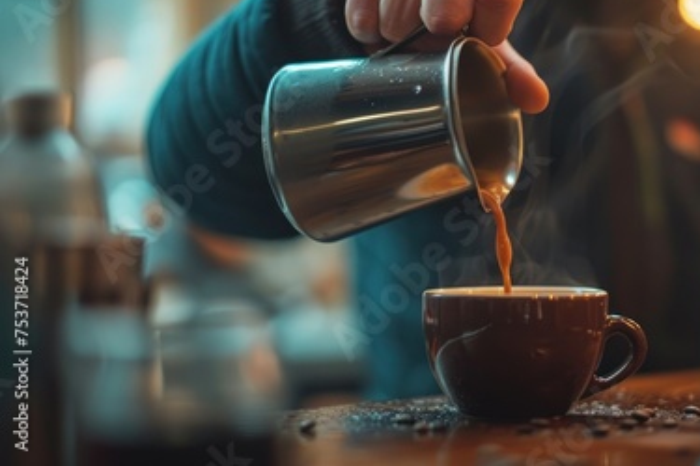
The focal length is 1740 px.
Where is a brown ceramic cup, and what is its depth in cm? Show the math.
Location: (523, 347)
Edges: (428, 347), (646, 349)
Size in pixels = sqrt((646 - 428)^2 + (349 - 347)^2) = 218 px
True size ≈ 9.9 cm
Distance = focal length * true size / size in pixels = 1740 * 9.9 / 218 = 79.0 cm
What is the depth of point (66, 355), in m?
0.71
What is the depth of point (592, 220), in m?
1.19
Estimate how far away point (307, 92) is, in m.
0.81
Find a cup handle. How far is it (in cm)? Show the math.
Location: (633, 353)
Edges: (594, 394), (633, 321)
Size in pixels = sqrt((633 - 594)^2 + (394 - 321)^2) = 83 px
True size ≈ 3.9 cm
Distance = focal length * true size / size in pixels = 1740 * 3.9 / 83 = 81.8 cm
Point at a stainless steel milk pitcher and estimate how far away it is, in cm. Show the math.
Location: (389, 135)
Edges: (266, 163), (518, 109)
Size in pixels = sqrt((518 - 266)^2 + (163 - 109)^2) = 258 px
True size ≈ 11.8 cm
Distance = focal length * true size / size in pixels = 1740 * 11.8 / 258 = 79.6 cm
